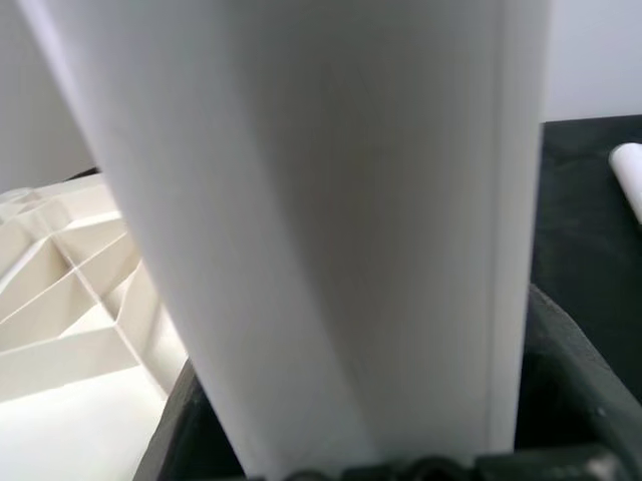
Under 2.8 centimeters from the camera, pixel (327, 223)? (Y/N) N
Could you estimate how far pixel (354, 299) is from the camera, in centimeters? 5.2 centimeters
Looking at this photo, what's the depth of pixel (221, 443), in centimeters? 6.5 centimeters
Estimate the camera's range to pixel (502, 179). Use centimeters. 4.9 centimeters
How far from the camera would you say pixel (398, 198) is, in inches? 1.8 inches
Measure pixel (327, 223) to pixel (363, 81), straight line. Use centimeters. 1.6 centimeters
